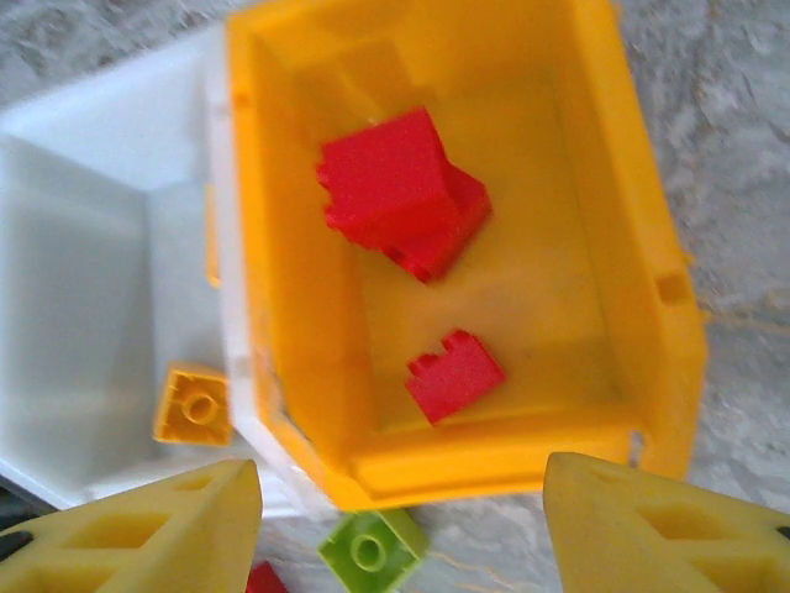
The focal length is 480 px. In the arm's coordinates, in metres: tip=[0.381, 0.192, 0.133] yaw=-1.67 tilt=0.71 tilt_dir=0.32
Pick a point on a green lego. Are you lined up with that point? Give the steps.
Green lego: pixel (374, 549)
Going straight down, the gripper lands at: (470, 442)
Gap right in the image ≈ -0.046 m
Gap up in the image ≈ -0.044 m
Image right, in the arm's axes = (cos(yaw), sin(yaw)) = (cos(-1.67), sin(-1.67)) = (-0.099, -0.995)
Image up, in the arm's axes = (-sin(yaw), cos(yaw)) = (0.995, -0.099)
Move = gap right × image right + gap up × image up = -0.046 × (-0.099, -0.995) + (-0.044) × (0.995, -0.099) = (-0.039, 0.050) m
Goal = tip + move = (0.381, 0.192) + (-0.039, 0.050) = (0.342, 0.242) m
Length of the move = √((-0.039)² + 0.050²) = 0.063 m
Lined up (within 0.02 m)? 0.063 ≥ 0.02, so no
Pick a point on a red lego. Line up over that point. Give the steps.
Red lego: pixel (448, 382)
Going straight down, the gripper lands at: (470, 442)
Gap right in the image ≈ -0.009 m
Gap up in the image ≈ 0.020 m
Image right, in the arm's axes = (cos(yaw), sin(yaw)) = (cos(-1.67), sin(-1.67)) = (-0.099, -0.995)
Image up, in the arm's axes = (-sin(yaw), cos(yaw)) = (0.995, -0.099)
Move = gap right × image right + gap up × image up = -0.009 × (-0.099, -0.995) + 0.020 × (0.995, -0.099) = (0.021, 0.007) m
Goal = tip + move = (0.381, 0.192) + (0.021, 0.007) = (0.402, 0.199) m
Length of the move = √(0.021² + 0.007²) = 0.022 m
Lined up to begin with (within 0.02 m)? 0.022 ≥ 0.02, so no
